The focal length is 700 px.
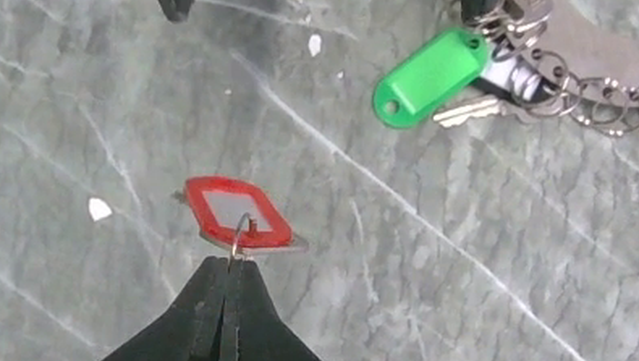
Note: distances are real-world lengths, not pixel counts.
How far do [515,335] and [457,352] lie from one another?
0.088 feet

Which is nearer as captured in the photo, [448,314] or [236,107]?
[236,107]

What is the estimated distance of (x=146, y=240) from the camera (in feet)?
0.912

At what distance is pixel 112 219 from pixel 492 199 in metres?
0.157

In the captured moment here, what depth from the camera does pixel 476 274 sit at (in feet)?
1.004

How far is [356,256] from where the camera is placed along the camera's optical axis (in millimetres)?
295

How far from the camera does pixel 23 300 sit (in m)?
0.274

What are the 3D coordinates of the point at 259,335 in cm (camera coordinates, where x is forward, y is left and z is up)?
(9.7, 0.9, -2.2)

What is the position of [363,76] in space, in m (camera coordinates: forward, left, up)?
(0.280, -0.016, 0.041)

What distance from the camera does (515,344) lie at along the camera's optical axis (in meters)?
0.316

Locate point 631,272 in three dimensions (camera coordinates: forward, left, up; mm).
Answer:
(319, -135, -40)

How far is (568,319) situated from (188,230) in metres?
0.171

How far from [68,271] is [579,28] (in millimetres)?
225

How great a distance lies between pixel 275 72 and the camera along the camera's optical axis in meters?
0.274

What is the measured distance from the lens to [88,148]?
0.266 meters

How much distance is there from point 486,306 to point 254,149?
0.122 metres

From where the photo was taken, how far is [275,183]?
11.11 inches

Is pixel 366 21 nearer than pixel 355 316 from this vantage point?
Yes

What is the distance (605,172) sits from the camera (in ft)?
1.006
